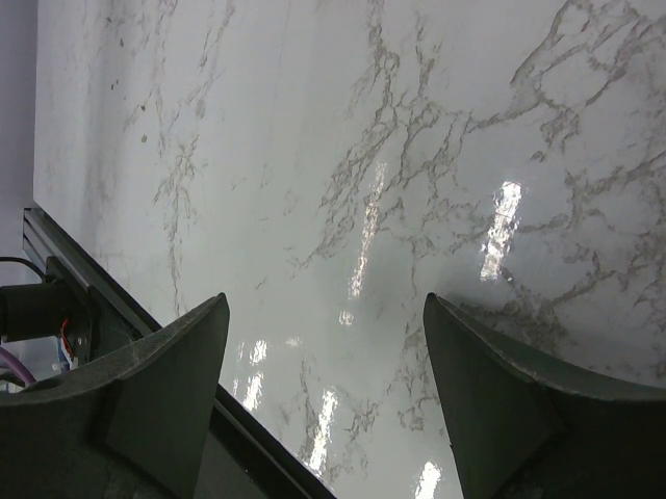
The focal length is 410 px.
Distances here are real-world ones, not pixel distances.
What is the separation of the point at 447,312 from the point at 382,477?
3.67 inches

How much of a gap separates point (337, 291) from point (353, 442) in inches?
2.70

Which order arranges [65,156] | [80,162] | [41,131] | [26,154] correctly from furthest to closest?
1. [26,154]
2. [41,131]
3. [65,156]
4. [80,162]

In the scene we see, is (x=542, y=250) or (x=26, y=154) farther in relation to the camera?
(x=26, y=154)

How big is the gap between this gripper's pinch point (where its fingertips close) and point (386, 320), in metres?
0.033

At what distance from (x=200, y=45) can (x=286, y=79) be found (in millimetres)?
100

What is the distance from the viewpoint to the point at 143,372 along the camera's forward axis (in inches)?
3.27

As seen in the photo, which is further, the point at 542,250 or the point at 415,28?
the point at 415,28

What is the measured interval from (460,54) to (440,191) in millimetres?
49

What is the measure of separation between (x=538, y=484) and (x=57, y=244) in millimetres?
614

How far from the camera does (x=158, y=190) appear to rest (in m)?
0.317

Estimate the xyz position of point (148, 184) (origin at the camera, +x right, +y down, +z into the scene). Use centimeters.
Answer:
(-14.9, -5.4, 33.1)

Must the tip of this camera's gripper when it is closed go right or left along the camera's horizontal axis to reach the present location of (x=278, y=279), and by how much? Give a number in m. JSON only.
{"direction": "left", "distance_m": 0.026}

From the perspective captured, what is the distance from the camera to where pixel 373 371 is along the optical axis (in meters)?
0.174

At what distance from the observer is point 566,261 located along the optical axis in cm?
12.1

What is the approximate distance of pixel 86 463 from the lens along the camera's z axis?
0.212 ft

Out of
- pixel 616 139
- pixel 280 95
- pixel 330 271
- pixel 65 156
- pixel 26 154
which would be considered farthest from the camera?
pixel 26 154

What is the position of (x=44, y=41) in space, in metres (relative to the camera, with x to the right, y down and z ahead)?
(-0.399, -0.291, 0.560)

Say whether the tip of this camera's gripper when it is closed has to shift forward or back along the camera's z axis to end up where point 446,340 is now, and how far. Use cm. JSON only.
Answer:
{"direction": "back", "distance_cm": 2.6}

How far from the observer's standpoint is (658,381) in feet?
0.352

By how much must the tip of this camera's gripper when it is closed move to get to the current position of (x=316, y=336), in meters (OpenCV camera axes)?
(-0.005, 0.021, 0.049)

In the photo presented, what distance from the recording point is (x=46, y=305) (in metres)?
0.443

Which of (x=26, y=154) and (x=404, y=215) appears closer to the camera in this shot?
(x=404, y=215)

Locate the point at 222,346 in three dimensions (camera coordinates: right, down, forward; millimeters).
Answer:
(-38, 33, 141)

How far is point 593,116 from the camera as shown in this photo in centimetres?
11.5

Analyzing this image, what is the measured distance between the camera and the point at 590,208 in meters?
0.117

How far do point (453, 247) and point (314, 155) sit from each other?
0.275 feet
